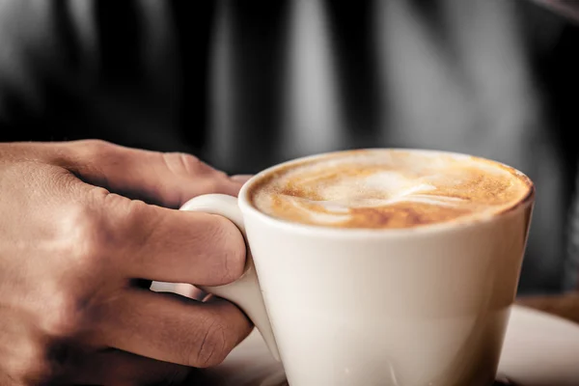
Query: What depth does the camera see the cup rim at?
Result: 24.0 cm
Query: What's the depth to the point at x=213, y=234?
Result: 27.4 cm
Query: how far between the point at x=213, y=234 and the cup rim @ x=383, y=232
Result: 6.0 cm
Query: If I'm looking through this camera, how far away is the cup handle?
Result: 28.2 cm
Query: What's the distance between the point at x=86, y=206 and the cup handle @ x=249, y=279?
Result: 5.6 cm
